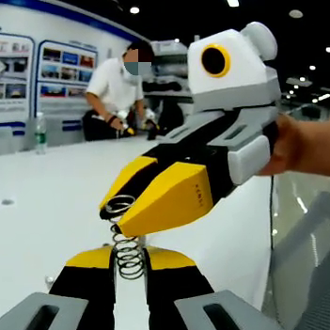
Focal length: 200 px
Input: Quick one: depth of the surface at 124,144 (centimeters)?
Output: Roughly 141.0cm from the viewpoint.
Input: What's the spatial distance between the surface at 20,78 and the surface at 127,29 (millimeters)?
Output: They're about 2197mm apart.
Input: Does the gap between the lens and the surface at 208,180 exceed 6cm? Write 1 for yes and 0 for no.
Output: 1
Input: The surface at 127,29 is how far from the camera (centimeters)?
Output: 294.2cm or so.
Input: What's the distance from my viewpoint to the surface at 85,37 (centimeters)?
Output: That's 225.2cm.
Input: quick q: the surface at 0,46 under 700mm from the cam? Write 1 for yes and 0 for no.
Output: 0
